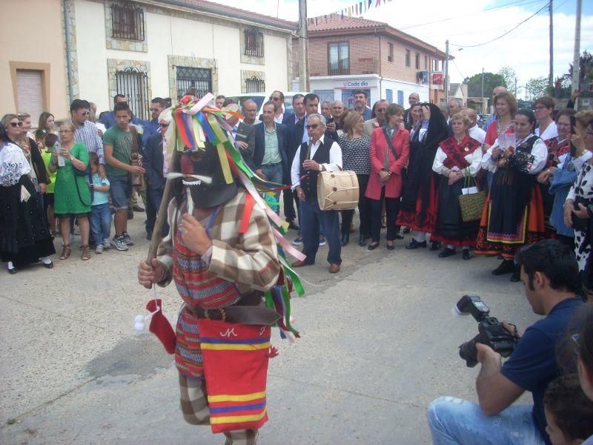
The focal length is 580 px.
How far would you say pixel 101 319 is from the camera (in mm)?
5297

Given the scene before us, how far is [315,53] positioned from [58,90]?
80.1 feet

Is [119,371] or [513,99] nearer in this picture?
[119,371]

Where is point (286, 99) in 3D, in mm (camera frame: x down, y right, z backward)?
(-3110, -254, -14758)

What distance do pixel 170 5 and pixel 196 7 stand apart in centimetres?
91

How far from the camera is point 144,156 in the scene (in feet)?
25.6

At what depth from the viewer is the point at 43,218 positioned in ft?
22.7

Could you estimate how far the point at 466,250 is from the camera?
7074mm

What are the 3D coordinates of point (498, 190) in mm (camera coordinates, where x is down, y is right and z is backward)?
(-339, 2171, -6258)

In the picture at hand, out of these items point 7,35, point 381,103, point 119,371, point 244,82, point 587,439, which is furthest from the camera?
point 244,82

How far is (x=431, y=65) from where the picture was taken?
4947cm

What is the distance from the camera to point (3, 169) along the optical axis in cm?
629

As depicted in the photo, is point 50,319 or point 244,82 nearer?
point 50,319

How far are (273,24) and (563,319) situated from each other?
2186 centimetres

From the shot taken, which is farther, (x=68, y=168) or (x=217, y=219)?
(x=68, y=168)

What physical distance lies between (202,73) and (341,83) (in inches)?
699

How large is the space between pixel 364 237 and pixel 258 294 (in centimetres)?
544

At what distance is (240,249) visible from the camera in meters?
2.44

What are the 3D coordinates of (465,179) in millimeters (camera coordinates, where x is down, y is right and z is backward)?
(-511, 2032, -6984)

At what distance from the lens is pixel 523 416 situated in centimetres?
239

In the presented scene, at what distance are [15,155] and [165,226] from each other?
1.78 m

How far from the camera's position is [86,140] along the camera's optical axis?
7492mm

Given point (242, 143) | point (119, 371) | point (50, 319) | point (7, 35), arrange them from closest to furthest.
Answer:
point (242, 143), point (119, 371), point (50, 319), point (7, 35)
